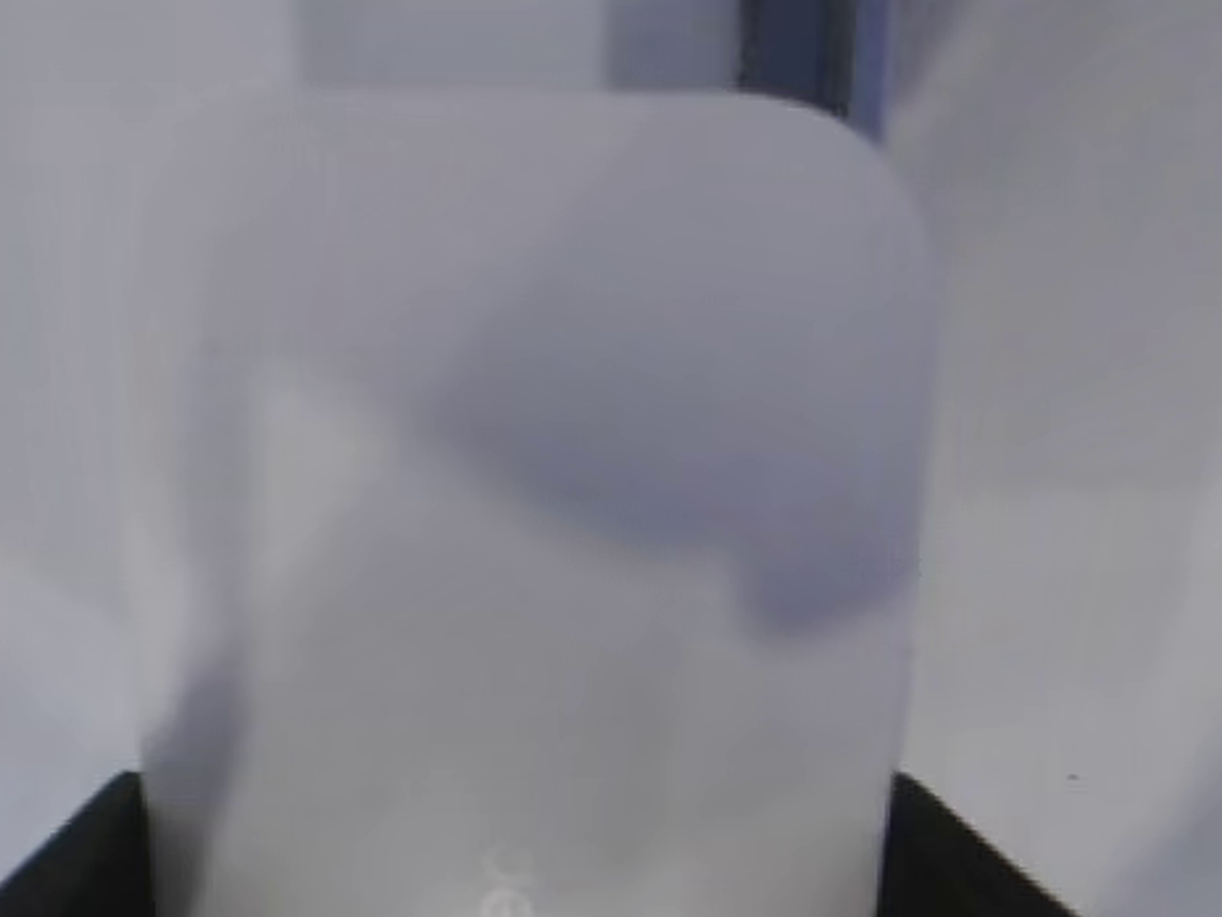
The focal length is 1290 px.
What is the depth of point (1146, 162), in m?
0.174
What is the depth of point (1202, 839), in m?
0.227
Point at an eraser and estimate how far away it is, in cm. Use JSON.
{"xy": [525, 602], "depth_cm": 9.9}
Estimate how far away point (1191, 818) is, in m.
0.225
